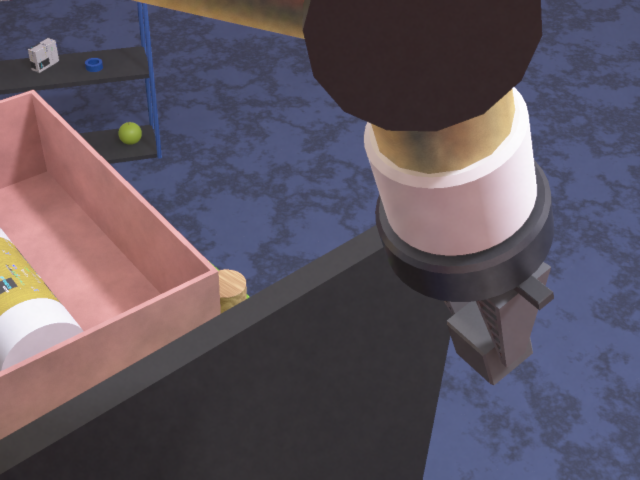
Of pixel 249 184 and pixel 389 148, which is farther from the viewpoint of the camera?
pixel 249 184

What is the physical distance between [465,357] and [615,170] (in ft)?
8.13

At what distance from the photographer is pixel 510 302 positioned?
15.75 inches

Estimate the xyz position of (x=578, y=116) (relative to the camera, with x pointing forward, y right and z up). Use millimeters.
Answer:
(3035, 877, 419)

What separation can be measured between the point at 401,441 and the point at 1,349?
37.7 cm

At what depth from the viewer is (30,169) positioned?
1134 mm

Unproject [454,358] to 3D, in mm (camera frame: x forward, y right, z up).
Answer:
(2186, 329, -290)

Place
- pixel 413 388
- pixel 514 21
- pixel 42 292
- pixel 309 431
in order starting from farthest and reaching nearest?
pixel 42 292
pixel 413 388
pixel 309 431
pixel 514 21

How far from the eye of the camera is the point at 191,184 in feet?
8.77

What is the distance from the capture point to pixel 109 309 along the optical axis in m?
0.97

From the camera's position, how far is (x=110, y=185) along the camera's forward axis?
98.2 centimetres

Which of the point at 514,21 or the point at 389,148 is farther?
the point at 389,148

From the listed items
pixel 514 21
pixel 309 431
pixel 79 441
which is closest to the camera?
pixel 514 21

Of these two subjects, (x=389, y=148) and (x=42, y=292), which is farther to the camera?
(x=42, y=292)

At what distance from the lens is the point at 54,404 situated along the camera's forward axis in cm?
80.5

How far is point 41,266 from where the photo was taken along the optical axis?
101.7cm

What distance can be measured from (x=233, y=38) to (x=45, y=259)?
245.7 cm

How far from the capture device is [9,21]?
3393mm

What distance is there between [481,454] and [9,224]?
1.26 meters

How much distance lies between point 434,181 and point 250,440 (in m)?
0.33

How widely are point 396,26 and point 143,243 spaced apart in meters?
0.73

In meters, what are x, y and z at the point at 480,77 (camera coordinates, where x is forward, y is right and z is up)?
(0.289, 0.052, 0.052)

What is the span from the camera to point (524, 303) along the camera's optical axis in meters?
0.41
